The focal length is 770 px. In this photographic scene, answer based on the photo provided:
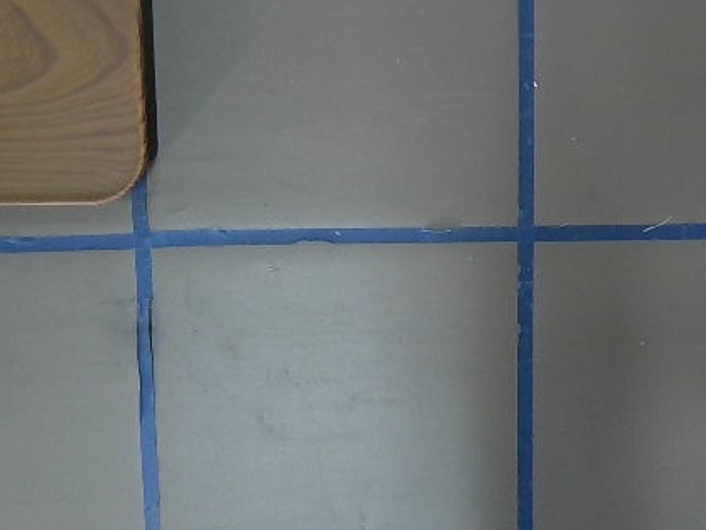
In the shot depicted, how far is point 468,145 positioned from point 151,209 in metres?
0.202

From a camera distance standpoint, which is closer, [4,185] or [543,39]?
[543,39]

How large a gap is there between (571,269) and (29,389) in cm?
35.4

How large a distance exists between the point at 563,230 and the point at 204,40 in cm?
25.1

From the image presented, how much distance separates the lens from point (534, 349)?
482 mm

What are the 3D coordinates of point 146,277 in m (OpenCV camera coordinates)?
(-0.130, 0.008, 0.500)

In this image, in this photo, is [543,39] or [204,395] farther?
[204,395]

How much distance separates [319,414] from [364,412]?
0.095 feet

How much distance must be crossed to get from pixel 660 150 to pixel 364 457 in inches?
10.58

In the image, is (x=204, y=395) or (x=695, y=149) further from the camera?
(x=204, y=395)

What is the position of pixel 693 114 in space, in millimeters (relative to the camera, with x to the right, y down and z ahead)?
(210, -94, 462)

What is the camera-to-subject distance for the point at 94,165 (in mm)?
491

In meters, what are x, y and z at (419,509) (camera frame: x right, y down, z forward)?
(0.043, 0.158, 0.496)

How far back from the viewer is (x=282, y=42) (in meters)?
0.481

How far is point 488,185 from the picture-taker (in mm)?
476

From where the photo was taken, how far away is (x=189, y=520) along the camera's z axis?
0.510 meters

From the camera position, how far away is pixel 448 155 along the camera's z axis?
477 millimetres

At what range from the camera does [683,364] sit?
1.555 ft

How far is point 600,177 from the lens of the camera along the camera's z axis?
470 millimetres

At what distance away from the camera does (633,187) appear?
469 mm

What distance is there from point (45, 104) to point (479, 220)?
0.277 metres
